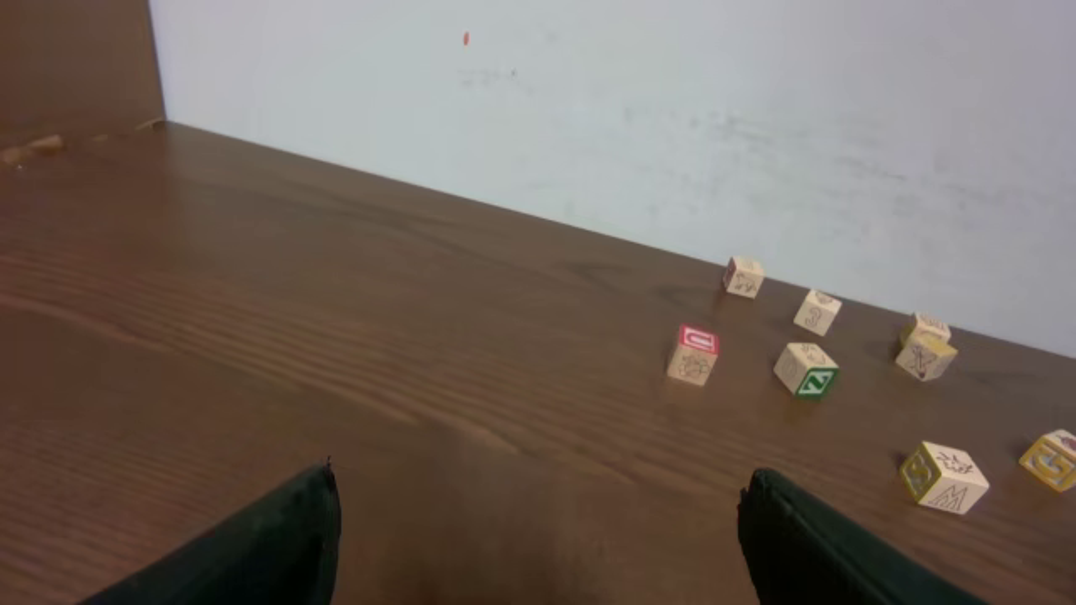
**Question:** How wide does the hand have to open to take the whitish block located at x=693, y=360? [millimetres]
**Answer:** 31 millimetres.

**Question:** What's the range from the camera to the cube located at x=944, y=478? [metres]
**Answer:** 0.338 metres.

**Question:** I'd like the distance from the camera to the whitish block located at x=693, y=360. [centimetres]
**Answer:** 40.8 centimetres.

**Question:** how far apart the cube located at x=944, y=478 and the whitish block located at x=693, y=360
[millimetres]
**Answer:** 169 millimetres.

